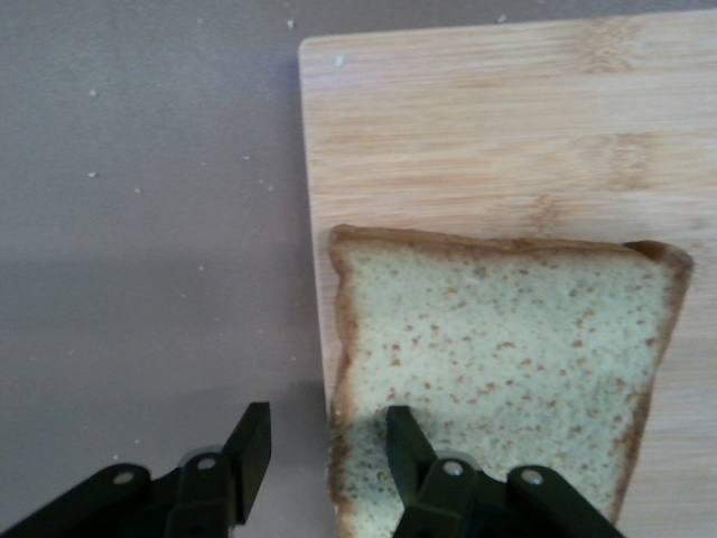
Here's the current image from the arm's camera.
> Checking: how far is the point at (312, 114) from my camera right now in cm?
Roughly 14.5 cm.
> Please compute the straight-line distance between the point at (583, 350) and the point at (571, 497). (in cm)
Roughly 5.5 cm.
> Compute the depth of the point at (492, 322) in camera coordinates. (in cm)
Roughly 14.3 cm.
